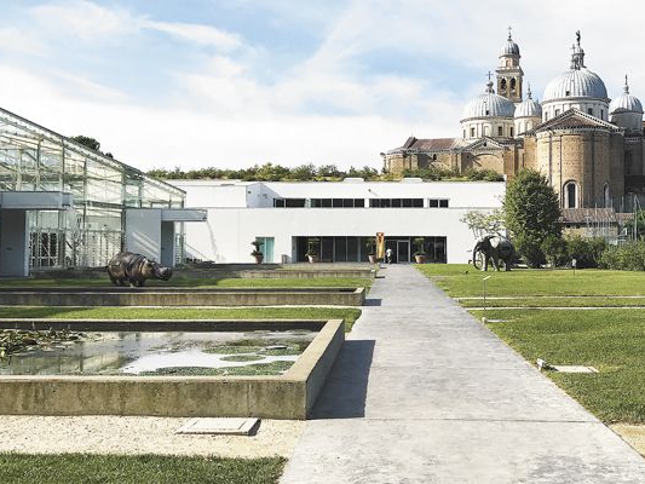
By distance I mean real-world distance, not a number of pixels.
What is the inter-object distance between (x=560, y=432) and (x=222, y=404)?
130 inches

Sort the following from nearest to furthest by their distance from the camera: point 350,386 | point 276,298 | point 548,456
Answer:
point 548,456, point 350,386, point 276,298

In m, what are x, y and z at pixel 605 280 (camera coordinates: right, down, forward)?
(12.88, 1.74, 37.37)

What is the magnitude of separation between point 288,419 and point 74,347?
5.54 meters

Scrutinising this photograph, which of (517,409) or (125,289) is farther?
(125,289)

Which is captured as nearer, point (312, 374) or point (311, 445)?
point (311, 445)

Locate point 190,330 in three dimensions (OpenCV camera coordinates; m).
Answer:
(-2.26, 1.53, 14.57)

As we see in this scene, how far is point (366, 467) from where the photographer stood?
654 cm

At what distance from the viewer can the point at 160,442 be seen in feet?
24.5

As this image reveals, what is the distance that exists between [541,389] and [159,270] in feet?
64.3

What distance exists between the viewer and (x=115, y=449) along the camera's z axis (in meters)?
7.24

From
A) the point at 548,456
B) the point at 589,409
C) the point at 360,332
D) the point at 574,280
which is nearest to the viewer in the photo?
the point at 548,456

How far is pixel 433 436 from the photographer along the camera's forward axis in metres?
7.55

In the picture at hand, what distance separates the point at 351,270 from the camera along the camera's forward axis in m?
40.3

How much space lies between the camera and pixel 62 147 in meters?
39.9

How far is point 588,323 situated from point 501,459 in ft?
38.1

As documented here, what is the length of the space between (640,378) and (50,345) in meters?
8.50

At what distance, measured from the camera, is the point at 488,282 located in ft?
117

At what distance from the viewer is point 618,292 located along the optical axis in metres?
28.3

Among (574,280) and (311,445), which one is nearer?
(311,445)

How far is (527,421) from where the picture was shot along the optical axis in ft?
26.6

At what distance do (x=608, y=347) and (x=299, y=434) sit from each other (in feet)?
24.5

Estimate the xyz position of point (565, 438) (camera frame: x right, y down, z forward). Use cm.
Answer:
(218, 176, 738)
